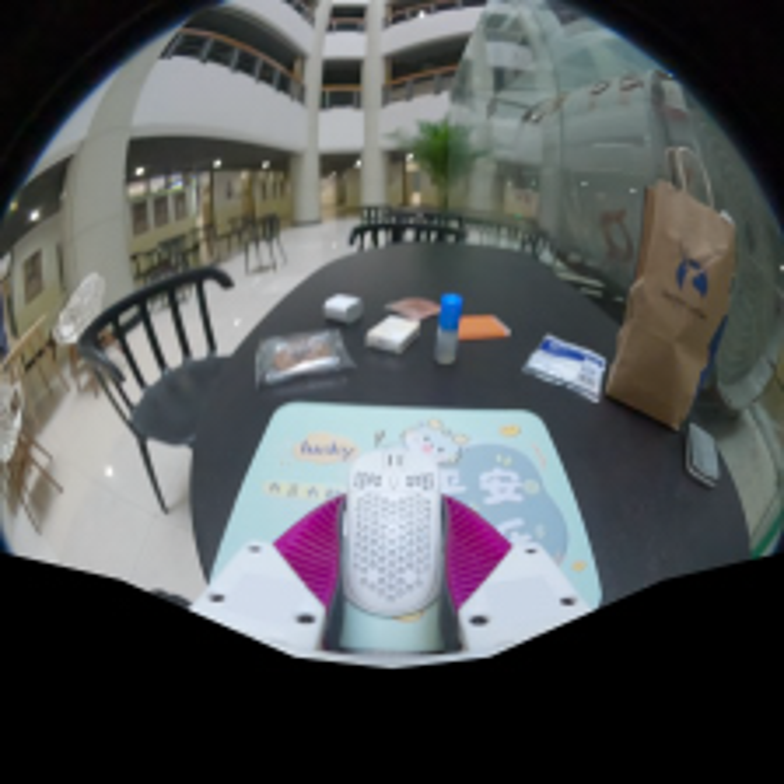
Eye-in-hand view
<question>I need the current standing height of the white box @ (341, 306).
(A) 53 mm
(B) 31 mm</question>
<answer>B</answer>
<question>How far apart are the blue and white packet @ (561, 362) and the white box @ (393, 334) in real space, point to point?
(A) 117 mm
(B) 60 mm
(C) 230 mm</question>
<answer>C</answer>
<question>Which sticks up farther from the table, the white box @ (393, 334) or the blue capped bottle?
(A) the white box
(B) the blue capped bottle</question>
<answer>B</answer>
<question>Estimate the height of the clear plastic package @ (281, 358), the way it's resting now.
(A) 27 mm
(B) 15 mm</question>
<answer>B</answer>
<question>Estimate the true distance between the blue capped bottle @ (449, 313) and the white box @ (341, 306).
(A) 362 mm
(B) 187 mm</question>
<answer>B</answer>
